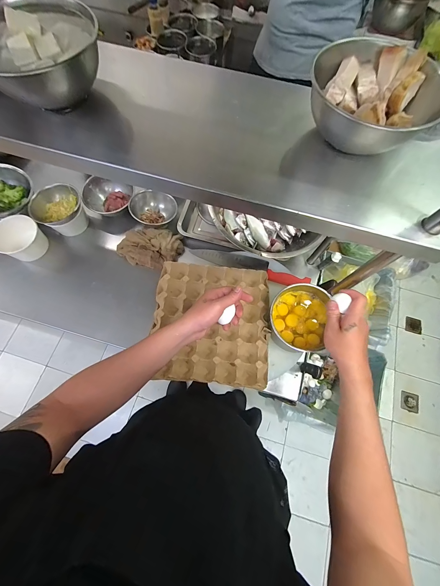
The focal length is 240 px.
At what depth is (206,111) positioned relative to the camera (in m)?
0.629

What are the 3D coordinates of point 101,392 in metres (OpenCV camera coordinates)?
(-0.194, 0.162, 0.389)

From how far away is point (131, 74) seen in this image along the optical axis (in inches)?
18.48

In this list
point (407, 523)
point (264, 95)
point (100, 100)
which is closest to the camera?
point (100, 100)

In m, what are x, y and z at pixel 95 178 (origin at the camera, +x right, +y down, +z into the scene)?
(-0.429, -0.395, 0.825)

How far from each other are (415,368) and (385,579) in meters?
1.632

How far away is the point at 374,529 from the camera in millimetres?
323

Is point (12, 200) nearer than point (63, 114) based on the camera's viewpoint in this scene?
No

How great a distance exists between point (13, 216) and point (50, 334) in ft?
3.431

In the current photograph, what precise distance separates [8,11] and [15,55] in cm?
4.5

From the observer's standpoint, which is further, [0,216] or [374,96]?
[0,216]

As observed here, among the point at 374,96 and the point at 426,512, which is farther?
the point at 426,512

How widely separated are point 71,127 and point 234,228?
438 millimetres

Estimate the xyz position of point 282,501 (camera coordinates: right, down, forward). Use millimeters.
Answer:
(148, 497, 568)

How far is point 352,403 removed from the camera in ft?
1.294

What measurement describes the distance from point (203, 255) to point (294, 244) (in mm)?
297

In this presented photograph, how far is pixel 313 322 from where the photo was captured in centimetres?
56.7

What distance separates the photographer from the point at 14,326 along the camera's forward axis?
5.216 ft

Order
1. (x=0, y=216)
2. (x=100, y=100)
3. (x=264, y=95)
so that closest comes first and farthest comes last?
(x=100, y=100), (x=264, y=95), (x=0, y=216)

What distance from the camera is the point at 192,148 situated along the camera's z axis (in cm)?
66.6

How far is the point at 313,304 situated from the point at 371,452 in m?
0.308

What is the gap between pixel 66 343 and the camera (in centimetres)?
157.8

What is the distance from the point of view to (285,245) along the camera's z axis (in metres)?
0.772
